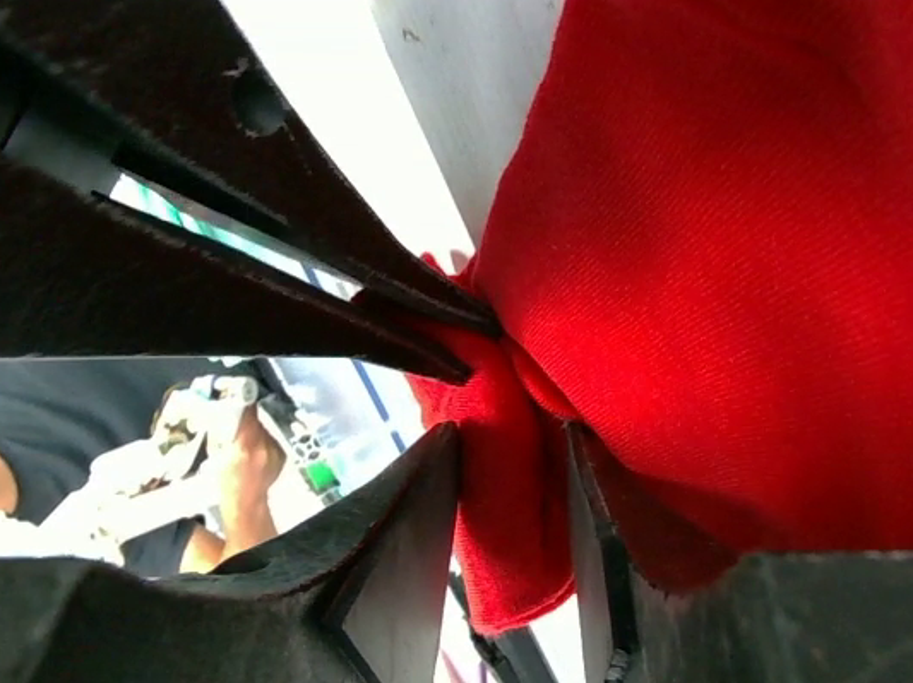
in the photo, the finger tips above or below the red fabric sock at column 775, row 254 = Below
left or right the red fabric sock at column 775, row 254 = Right
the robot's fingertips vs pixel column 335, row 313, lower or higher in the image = Lower
